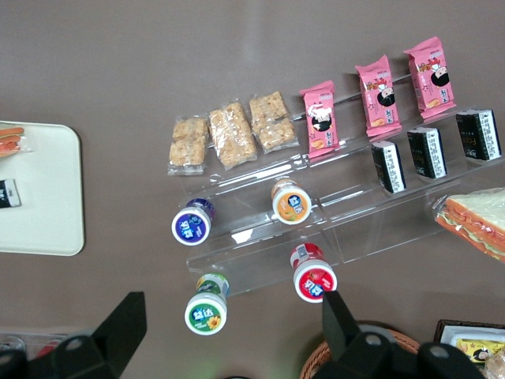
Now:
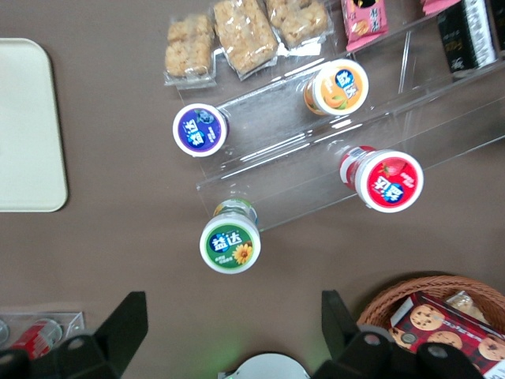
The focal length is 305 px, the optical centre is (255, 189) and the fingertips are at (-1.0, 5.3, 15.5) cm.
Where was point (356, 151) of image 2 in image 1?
[301, 248]
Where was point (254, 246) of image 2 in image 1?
[221, 318]
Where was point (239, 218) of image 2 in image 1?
[212, 299]
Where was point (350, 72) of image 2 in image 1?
[299, 197]
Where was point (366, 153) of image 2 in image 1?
[304, 256]
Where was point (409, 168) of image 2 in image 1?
[327, 275]
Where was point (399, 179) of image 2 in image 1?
[321, 282]
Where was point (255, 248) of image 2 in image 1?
[222, 319]
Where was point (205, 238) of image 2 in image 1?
[189, 311]
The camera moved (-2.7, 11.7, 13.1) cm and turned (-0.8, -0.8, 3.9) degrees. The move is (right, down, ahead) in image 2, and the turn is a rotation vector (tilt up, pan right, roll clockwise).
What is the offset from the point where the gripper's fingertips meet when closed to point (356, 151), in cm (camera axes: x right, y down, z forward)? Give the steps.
Match in image 1: (301, 248)
Lens distortion: small
Without the rotation = (301, 248) rotated by (0.8, 0.8, -3.9) degrees = (309, 240)
Disparity in y = 240 - 151 = 89 px
Pixels from centre = 240 - 189 = 51 px
Depth = (focal length · move down - pixels from centre · move ahead) / disparity = (305 · 11.7 - 51 · 13.1) / 89 = (3568.5 - 668.1) / 89 = 2900.4 / 89 = 32.6 cm
Right of the camera = (x - centre x) · depth / focal length = (356 - 255) · 32.6 / 305 = 10.8 cm
Down from the camera = (y - centre y) · depth / focal length = (151 - 189) · 32.6 / 305 = -4.1 cm
From the fingertips = (right, down, depth) - fingertips = (10.8, -4.1, 32.6) - (-1.0, 5.3, 15.5) = (11.8, -9.4, 17.1) cm
Would the fingertips close on that exact spot? no
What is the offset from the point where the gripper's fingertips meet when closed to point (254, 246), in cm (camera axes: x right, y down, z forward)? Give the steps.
Match in image 1: (221, 318)
Lens distortion: small
Without the rotation = (221, 318) rotated by (0.8, 0.8, -3.9) degrees = (234, 315)
Disparity in y = 315 - 246 = 69 px
Pixels from centre = 315 - 189 = 126 px
Depth = (focal length · move down - pixels from centre · move ahead) / disparity = (305 · 11.7 - 126 · 13.1) / 69 = (3568.5 - 1650.6) / 69 = 1917.9 / 69 = 27.8 cm
Right of the camera = (x - centre x) · depth / focal length = (254 - 255) · 27.8 / 305 = -0.1 cm
Down from the camera = (y - centre y) · depth / focal length = (246 - 189) · 27.8 / 305 = 5.2 cm
From the fingertips = (right, down, depth) - fingertips = (-0.1, 5.2, 27.8) - (-1.0, 5.3, 15.5) = (0.9, -0.1, 12.3) cm
Would the fingertips close on that exact spot? no
